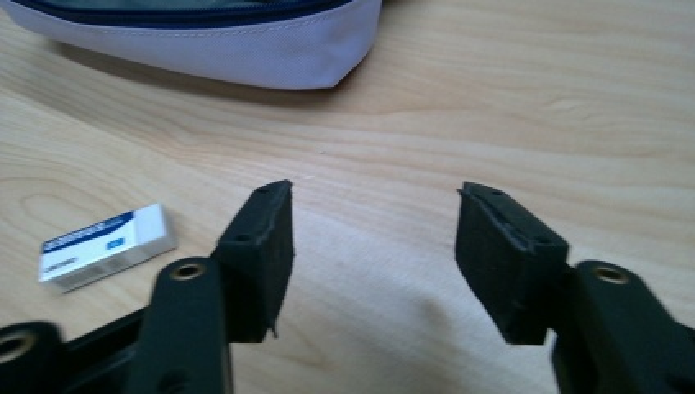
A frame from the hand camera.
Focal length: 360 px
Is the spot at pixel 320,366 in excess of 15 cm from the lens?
no
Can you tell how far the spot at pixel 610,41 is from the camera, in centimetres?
~20.5 cm
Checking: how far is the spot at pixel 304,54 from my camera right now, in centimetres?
~15.5 cm
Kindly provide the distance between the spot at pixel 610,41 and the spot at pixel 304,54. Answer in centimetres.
~18.2 cm
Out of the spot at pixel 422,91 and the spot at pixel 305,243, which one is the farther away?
the spot at pixel 422,91
